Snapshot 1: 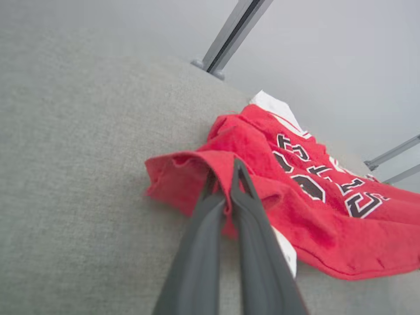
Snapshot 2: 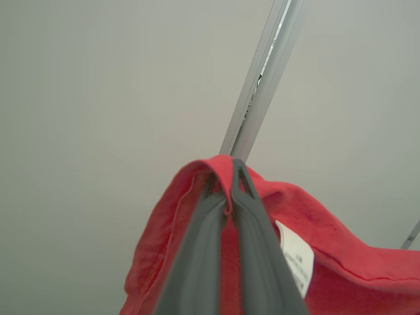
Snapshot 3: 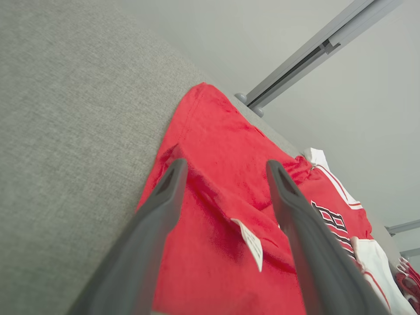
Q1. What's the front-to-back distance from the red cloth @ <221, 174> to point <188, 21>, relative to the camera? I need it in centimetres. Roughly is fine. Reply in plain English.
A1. Point <188, 21> is more remote from the camera than the red cloth @ <221, 174> by 30 centimeters.

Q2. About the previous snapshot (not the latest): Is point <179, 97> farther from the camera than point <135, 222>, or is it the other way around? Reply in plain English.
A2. Between point <179, 97> and point <135, 222>, the greater distance from the camera belongs to point <135, 222>.

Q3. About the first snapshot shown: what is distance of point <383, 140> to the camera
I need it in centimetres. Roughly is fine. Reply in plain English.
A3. The range from the camera to point <383, 140> is 94 centimeters.

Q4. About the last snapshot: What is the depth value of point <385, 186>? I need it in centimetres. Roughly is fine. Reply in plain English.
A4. Point <385, 186> is at a depth of 80 centimeters.

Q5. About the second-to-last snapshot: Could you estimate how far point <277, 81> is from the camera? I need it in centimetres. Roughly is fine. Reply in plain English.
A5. Measured from the camera, point <277, 81> is 45 centimeters away.

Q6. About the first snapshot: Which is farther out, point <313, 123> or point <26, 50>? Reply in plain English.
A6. Between point <313, 123> and point <26, 50>, the more distant from the lens is point <313, 123>.

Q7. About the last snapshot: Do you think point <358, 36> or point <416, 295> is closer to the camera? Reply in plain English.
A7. Of the two, point <358, 36> and point <416, 295>, the one nearest the camera is point <416, 295>.

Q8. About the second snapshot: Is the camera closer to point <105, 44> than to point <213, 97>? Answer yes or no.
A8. Yes

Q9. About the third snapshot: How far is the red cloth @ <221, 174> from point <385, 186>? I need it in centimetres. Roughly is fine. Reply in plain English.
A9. The straight-line distance between the red cloth @ <221, 174> and point <385, 186> is 94 centimeters.

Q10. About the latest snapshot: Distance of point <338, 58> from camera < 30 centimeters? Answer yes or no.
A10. No

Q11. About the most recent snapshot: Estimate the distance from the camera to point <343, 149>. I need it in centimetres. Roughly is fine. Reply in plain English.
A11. Judging by eye, point <343, 149> is 70 centimeters from the camera.

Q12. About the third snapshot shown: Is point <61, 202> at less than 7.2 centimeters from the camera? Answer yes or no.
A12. No

